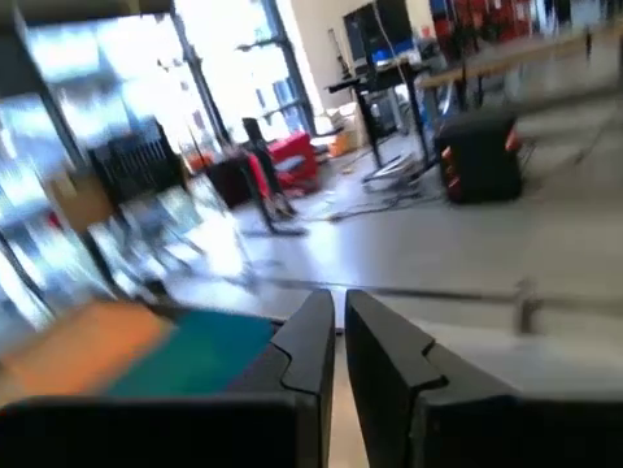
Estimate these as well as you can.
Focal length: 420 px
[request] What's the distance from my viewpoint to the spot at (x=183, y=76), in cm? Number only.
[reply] 463.4
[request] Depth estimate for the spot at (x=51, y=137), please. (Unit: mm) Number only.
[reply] 3586
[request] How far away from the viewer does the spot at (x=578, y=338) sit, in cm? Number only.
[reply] 150.5
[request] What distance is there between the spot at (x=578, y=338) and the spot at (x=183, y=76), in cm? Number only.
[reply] 446.4
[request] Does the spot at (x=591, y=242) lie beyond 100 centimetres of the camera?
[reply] yes
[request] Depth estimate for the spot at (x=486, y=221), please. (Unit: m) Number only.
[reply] 2.600
